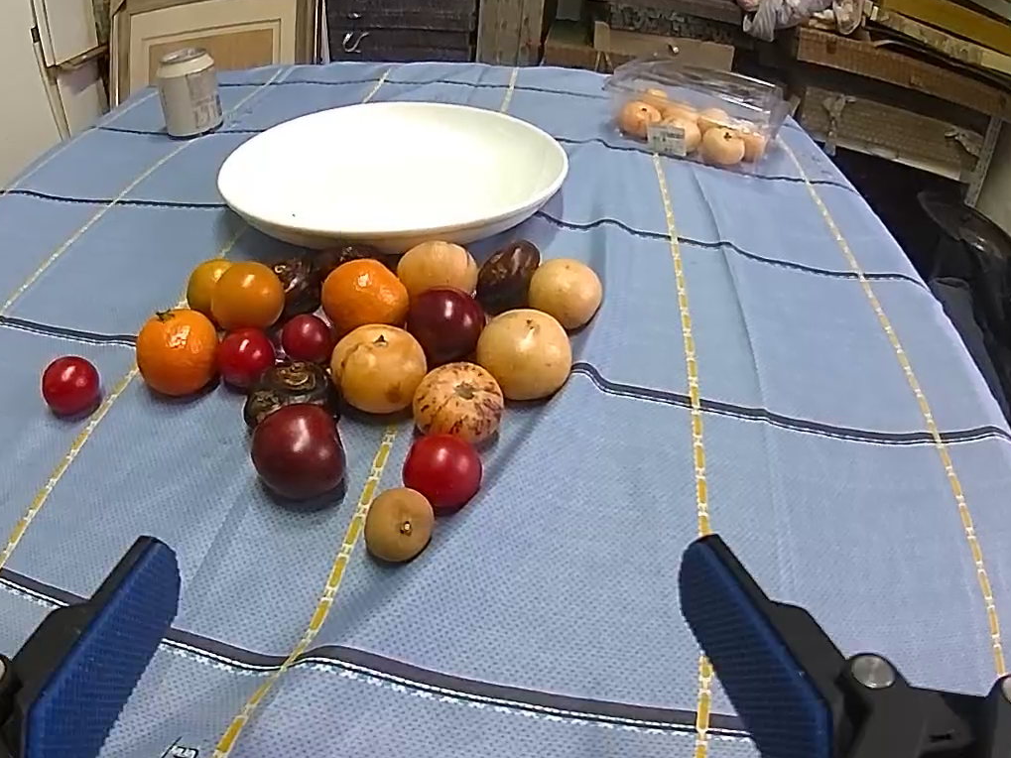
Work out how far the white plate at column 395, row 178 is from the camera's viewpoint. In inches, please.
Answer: 18.4 in
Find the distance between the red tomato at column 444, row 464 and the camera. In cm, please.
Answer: 24.2 cm
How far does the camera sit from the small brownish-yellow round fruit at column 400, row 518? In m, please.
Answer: 0.223 m
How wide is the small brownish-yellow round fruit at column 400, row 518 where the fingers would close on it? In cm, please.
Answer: 2.5 cm
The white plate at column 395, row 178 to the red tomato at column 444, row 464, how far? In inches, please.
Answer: 11.7 in
